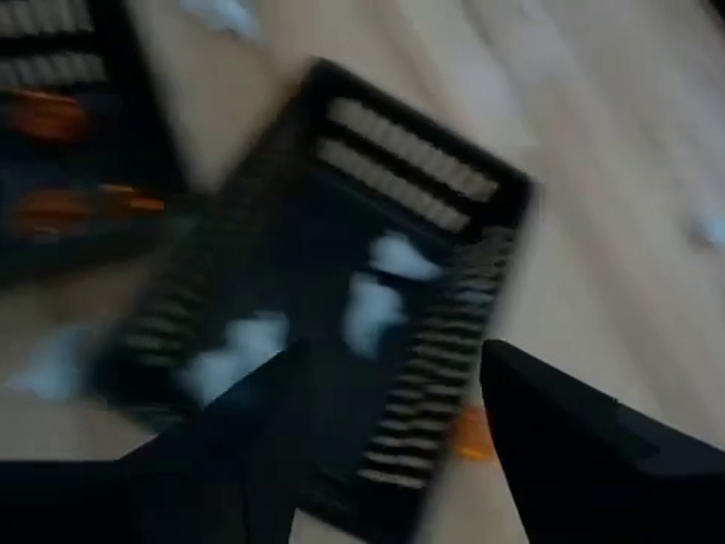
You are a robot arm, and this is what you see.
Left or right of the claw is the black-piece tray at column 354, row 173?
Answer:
Left.
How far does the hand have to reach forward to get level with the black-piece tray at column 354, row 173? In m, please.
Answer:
0.152 metres.
